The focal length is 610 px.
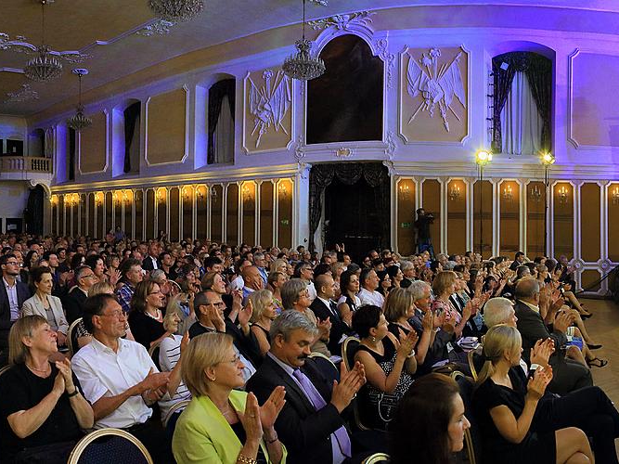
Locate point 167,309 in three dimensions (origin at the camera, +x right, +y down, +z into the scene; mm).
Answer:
(-923, 509, 4069)

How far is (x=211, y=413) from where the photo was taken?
1976mm

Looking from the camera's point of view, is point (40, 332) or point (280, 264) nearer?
point (40, 332)

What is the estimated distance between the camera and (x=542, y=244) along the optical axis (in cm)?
1246

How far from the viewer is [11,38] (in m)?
14.1

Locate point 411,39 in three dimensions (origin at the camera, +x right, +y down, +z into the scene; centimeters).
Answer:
(212, -396, 1243)

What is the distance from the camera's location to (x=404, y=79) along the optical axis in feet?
40.9

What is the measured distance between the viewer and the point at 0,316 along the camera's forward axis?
200 inches

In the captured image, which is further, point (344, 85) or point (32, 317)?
point (344, 85)

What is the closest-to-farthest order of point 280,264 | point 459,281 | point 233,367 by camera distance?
point 233,367 → point 459,281 → point 280,264

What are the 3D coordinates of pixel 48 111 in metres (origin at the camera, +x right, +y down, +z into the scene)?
(-9.02, -4.18, 21.80)

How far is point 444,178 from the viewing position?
12435 millimetres

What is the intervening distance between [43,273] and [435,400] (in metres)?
3.60

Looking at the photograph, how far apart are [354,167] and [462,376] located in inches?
403

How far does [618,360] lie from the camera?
630cm

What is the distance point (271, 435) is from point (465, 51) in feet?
37.7

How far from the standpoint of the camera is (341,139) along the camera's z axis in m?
13.0

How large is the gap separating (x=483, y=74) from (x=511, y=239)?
3.45 metres

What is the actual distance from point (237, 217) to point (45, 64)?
5195 mm

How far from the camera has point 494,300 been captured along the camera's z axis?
3.49 meters

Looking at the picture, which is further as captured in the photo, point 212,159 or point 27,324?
point 212,159

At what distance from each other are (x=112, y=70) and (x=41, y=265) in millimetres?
13308

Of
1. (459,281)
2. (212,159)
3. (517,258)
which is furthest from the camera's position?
(212,159)
